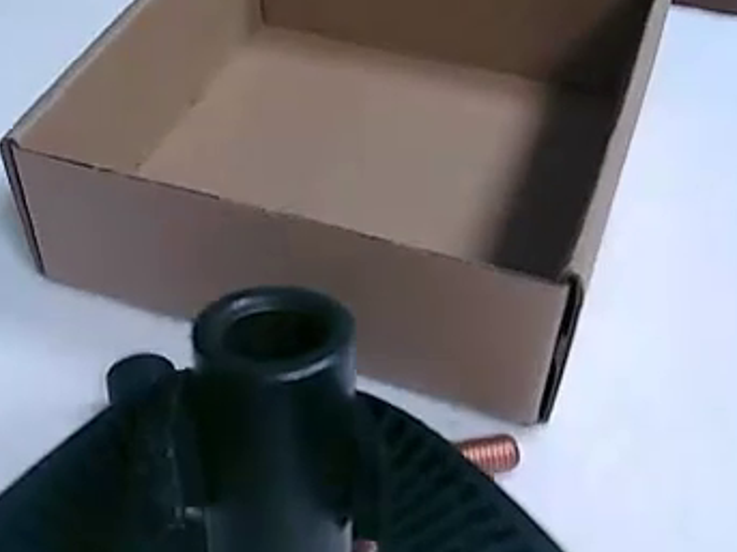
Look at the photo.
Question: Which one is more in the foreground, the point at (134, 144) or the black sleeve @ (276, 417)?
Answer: The black sleeve @ (276, 417).

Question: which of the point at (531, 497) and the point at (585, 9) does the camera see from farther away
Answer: The point at (585, 9).

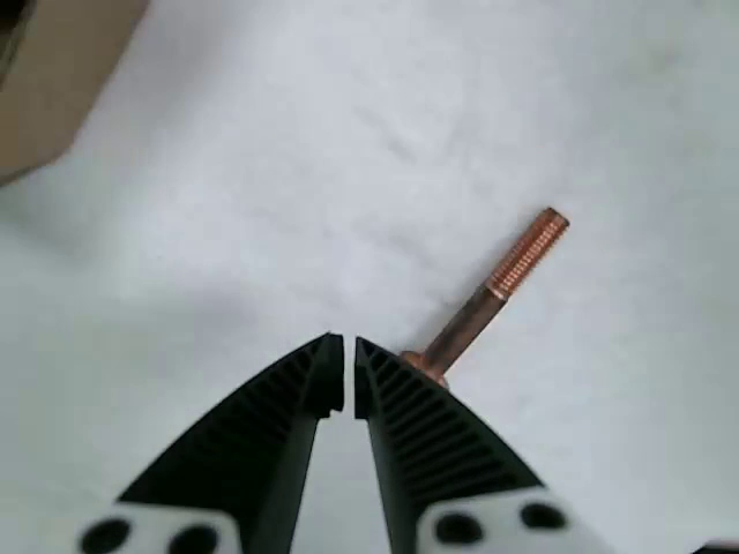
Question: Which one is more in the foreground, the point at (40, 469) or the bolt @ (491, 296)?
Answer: The bolt @ (491, 296).

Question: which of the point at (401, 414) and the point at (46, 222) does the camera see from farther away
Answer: The point at (46, 222).

